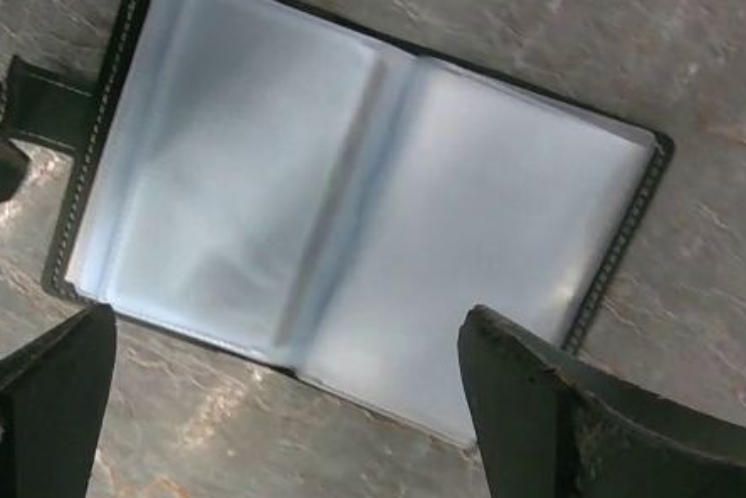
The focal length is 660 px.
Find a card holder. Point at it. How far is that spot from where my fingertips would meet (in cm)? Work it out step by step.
Where the fingertips would meet: pixel (285, 322), depth ≈ 14.9 cm
Card holder: pixel (348, 192), depth ≈ 18.1 cm
Ahead = object depth − fingertip depth = 18.1 − 14.9 = 3.2 cm
Right of the fingertips ≈ 1.7 cm
Down from the fingertips ≈ -3.2 cm
Distance = √(ahead² + right² + down²) = √(3.2² + 1.7² + (-3.2)²) = 4.8 cm
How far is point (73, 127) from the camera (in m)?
0.189
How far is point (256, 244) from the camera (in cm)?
18.5
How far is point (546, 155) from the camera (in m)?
0.175
